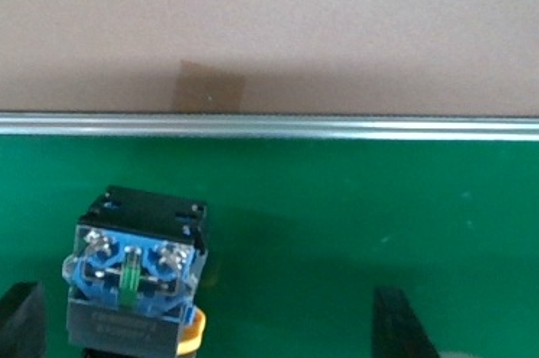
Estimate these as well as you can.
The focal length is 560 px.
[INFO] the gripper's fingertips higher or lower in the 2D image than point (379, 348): higher
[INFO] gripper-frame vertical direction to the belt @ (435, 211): up
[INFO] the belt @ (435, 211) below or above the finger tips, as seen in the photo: above
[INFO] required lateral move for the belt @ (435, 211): right
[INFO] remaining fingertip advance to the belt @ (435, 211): 0.008 metres
